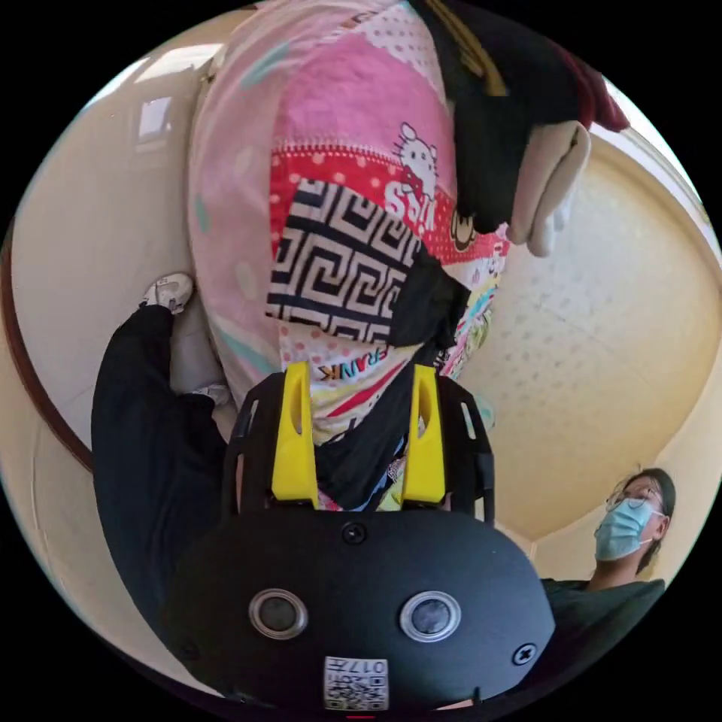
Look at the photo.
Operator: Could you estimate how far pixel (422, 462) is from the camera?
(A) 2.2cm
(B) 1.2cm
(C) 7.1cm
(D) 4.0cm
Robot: C
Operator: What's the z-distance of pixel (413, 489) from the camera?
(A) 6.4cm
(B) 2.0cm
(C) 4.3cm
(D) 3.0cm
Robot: A
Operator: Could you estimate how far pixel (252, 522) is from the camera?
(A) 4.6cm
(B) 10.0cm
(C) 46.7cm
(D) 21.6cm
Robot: A
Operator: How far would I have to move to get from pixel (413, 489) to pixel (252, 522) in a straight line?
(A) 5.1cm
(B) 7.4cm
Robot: A
